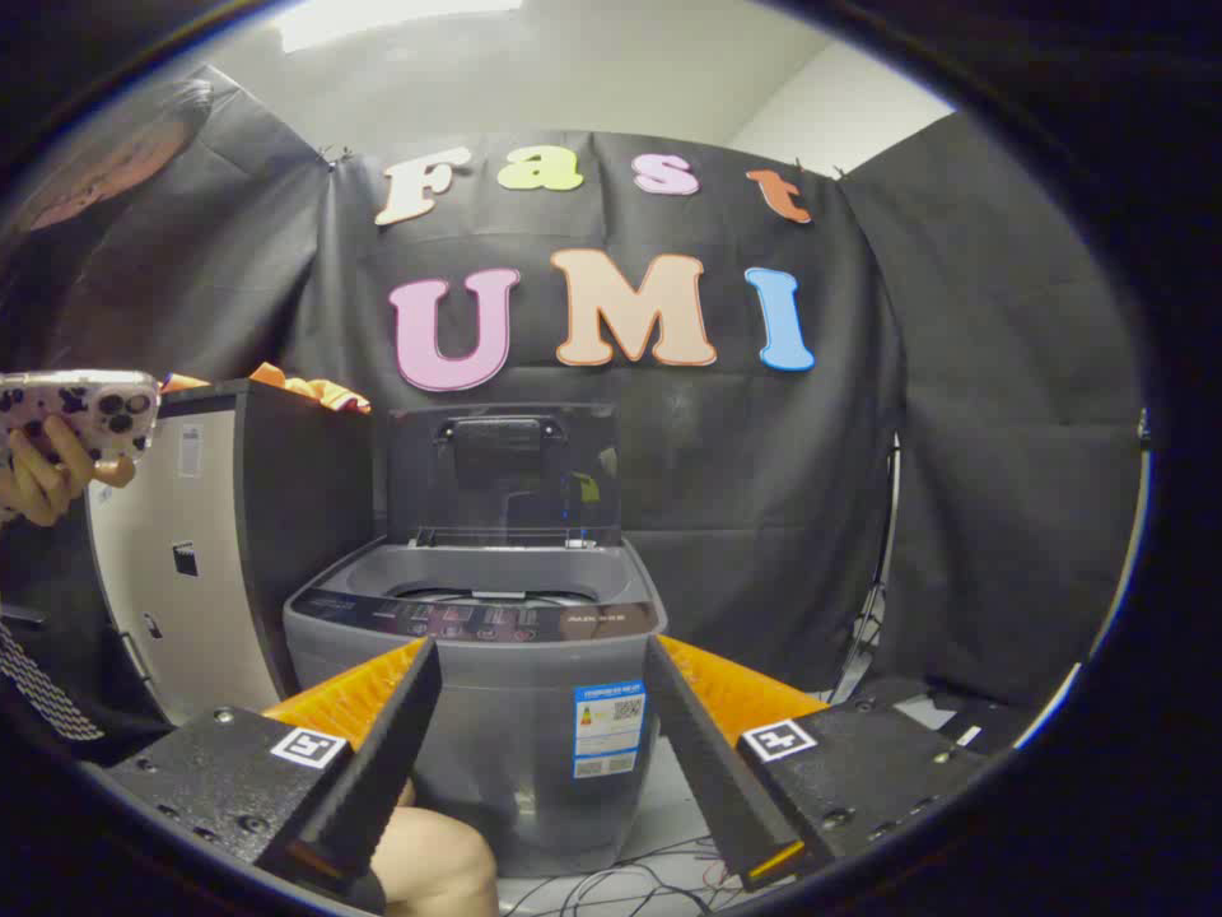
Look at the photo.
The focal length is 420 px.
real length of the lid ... 0.339m
